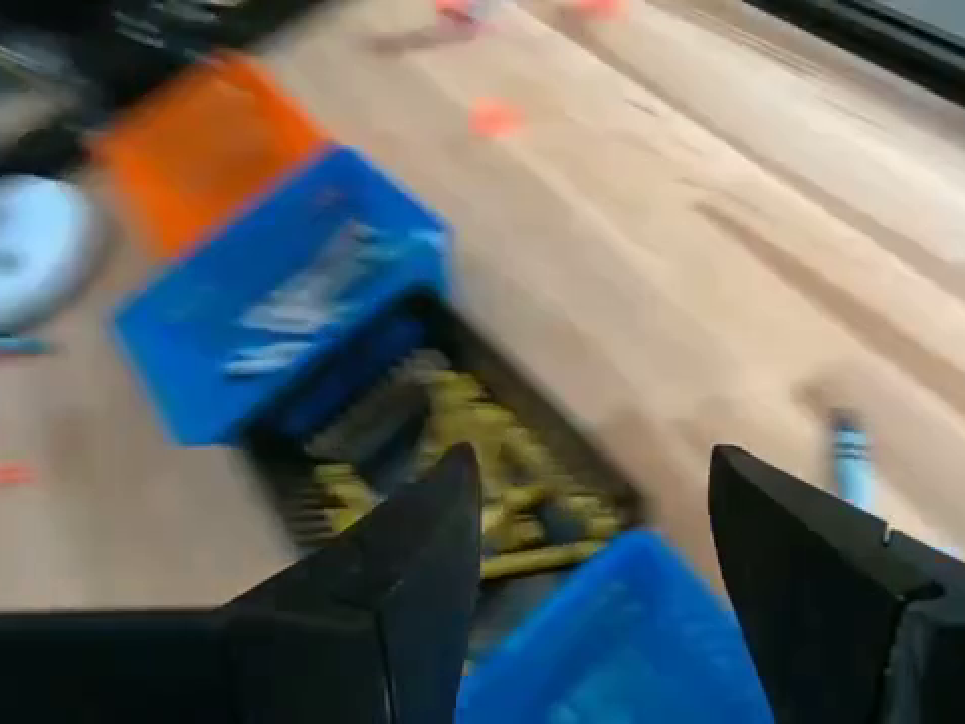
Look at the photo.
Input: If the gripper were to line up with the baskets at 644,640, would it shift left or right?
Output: right
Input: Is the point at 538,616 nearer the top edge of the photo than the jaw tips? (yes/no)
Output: No.
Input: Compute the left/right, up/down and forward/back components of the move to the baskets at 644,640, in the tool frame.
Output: Right: 26mm, down: 127mm and forward: 95mm.
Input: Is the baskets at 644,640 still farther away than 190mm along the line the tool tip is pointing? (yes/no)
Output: No.
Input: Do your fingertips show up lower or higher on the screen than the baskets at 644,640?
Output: Higher.
